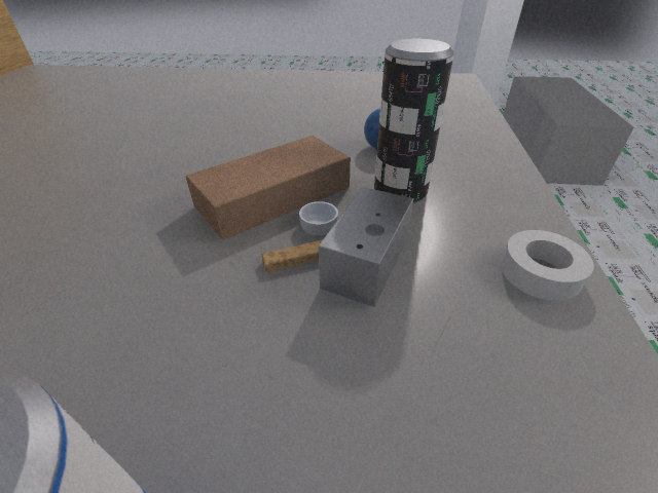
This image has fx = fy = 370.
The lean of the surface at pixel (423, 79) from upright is 0°.
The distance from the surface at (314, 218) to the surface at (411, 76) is 14 cm.
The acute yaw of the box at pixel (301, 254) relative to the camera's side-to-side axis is 19°.
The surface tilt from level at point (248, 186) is 0°.
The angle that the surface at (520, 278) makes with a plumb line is 0°.
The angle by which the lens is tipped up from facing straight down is 50°.
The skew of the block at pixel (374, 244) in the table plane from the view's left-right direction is 65°.
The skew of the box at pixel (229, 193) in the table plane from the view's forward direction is 54°.
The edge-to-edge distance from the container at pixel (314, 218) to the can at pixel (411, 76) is 5 cm.
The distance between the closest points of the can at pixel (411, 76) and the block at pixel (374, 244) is 4 cm.
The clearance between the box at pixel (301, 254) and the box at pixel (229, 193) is 4 cm.
